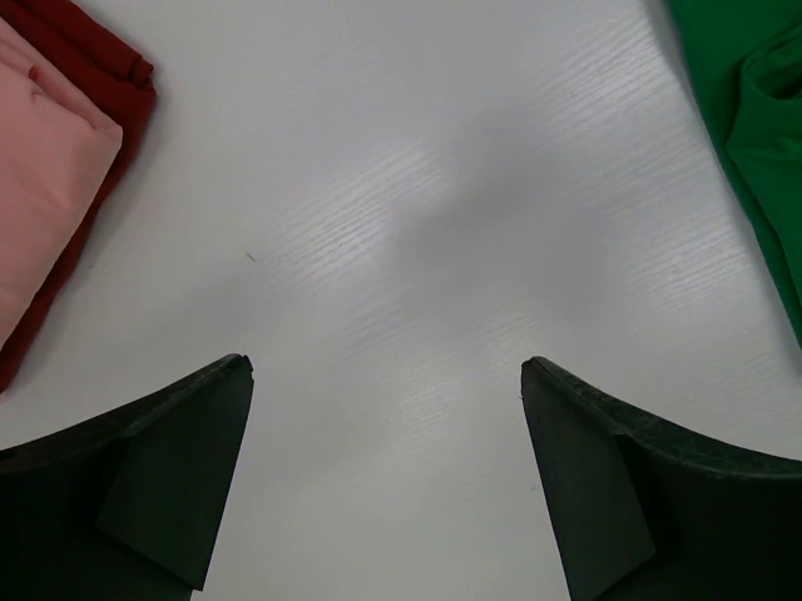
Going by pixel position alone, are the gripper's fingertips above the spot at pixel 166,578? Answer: yes
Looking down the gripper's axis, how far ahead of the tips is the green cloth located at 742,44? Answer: around 0.159 m
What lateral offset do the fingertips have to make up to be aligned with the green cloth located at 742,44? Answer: 0.166 m to the right
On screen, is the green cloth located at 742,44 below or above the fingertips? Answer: above
